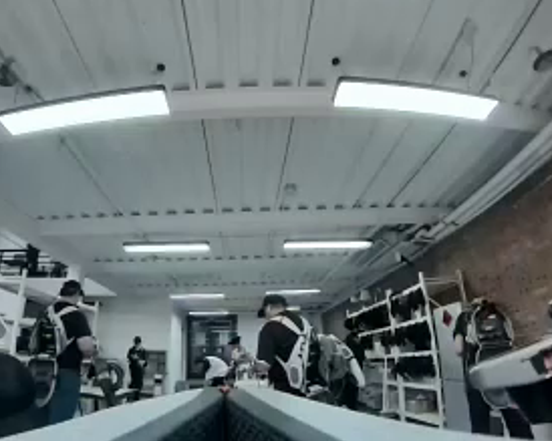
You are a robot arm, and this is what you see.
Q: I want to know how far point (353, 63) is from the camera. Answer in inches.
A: 79.8 inches
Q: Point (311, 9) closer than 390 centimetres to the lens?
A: Yes
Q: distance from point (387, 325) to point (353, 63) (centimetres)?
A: 409.1 centimetres
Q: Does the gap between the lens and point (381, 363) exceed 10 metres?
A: No
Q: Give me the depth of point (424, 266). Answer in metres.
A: 4.832 metres
